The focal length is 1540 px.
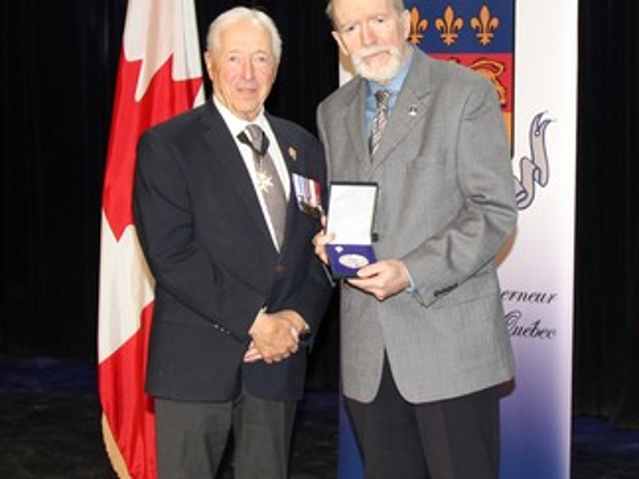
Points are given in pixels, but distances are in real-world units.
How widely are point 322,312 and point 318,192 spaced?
305 mm

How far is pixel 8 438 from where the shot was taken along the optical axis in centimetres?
685

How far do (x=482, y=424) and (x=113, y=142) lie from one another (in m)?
2.32

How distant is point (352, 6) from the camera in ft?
11.5

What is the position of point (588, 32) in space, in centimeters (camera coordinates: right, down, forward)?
(124, -95, 699)

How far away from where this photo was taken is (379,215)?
3599 mm

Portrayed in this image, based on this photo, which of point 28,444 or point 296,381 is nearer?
point 296,381

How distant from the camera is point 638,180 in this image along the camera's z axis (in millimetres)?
6911

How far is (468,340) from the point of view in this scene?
3531 millimetres

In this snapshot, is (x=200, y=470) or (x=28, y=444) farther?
(x=28, y=444)

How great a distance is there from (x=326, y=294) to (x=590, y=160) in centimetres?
352

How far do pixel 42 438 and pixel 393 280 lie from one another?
3.81 metres

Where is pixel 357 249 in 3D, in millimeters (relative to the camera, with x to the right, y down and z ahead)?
(82, 21, 3265)

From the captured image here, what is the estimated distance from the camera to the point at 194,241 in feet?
11.6

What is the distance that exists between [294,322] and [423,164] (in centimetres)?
47

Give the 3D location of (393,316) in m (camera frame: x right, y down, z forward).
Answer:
(0.17, 0.18, 3.54)

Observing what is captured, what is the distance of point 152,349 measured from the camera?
11.8ft

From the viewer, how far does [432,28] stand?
4.82 meters

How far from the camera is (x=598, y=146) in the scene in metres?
6.99

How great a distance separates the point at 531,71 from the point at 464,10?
0.30 m
